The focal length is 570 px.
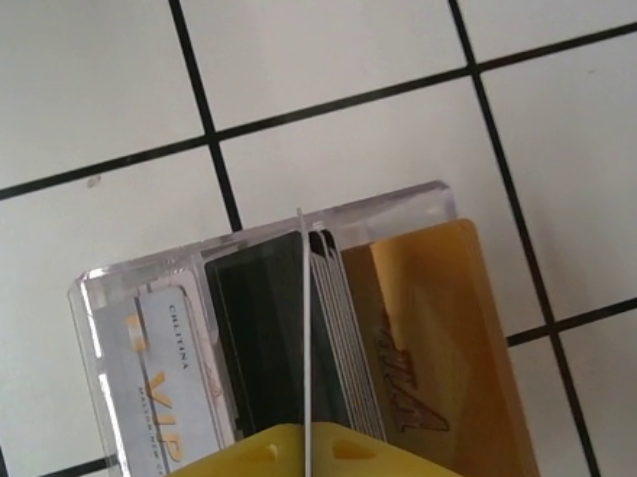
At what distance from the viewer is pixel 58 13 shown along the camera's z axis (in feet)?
0.66

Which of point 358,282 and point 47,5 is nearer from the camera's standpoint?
point 358,282

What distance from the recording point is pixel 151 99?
0.663ft

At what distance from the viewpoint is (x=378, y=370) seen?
0.15m

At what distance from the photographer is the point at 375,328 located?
0.505 ft

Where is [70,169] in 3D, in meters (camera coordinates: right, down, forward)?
(-0.087, -0.024, 0.197)

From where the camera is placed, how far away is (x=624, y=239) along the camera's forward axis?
21.4cm

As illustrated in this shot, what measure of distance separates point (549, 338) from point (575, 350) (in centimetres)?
1.1

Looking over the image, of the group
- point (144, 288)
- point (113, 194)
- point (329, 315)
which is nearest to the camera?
point (329, 315)

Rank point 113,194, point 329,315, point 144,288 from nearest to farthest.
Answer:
point 329,315, point 144,288, point 113,194

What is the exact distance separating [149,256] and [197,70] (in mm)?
69

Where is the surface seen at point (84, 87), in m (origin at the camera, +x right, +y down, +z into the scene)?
(-0.083, -0.054, 0.200)

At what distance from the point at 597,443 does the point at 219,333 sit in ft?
0.48

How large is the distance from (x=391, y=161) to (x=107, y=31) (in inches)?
4.42

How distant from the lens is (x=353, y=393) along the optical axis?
0.442ft

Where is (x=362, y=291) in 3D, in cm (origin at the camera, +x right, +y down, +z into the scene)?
(1.2, 1.4, 15.5)

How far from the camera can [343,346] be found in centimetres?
13.6

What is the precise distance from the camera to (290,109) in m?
0.21

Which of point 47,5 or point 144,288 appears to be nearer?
point 144,288

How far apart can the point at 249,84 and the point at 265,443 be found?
0.15 m

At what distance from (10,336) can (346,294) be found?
126mm

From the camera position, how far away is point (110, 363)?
185 millimetres

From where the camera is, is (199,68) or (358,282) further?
(199,68)
